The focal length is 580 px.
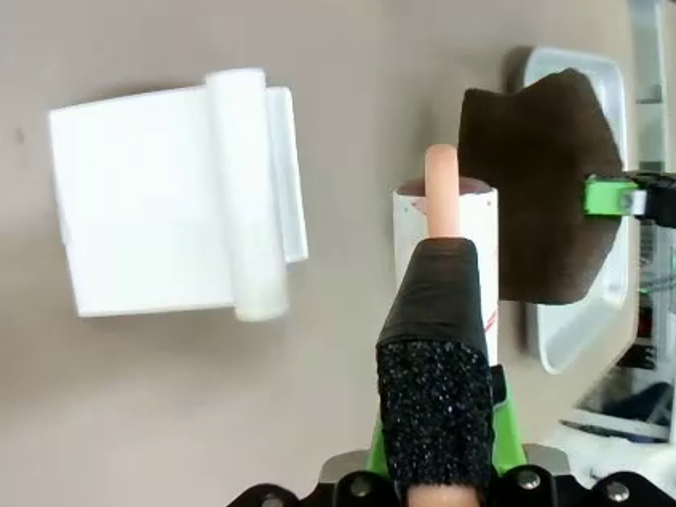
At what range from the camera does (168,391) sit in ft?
1.051

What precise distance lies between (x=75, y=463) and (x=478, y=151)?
348 millimetres

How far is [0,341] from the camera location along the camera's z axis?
0.821 ft

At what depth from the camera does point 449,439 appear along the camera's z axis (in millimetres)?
103

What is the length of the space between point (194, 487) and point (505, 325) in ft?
1.209

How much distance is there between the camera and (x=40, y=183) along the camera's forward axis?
26.0 centimetres

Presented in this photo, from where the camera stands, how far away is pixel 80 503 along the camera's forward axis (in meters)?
0.282

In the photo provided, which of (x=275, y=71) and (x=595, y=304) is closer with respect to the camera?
(x=275, y=71)

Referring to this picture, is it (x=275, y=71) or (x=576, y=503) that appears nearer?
(x=576, y=503)

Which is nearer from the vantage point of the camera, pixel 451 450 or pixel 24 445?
pixel 451 450

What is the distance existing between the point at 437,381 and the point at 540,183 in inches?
12.73

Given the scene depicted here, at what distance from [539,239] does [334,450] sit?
0.217 m

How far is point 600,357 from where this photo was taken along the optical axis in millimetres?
800

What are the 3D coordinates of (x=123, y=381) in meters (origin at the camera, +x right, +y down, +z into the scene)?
(-0.118, 0.070, 0.300)

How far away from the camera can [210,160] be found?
0.256 meters

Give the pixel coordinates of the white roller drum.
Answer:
(480, 232)

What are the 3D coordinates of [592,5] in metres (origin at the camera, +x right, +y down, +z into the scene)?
(0.351, -0.349, 0.708)

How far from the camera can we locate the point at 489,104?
0.416 m
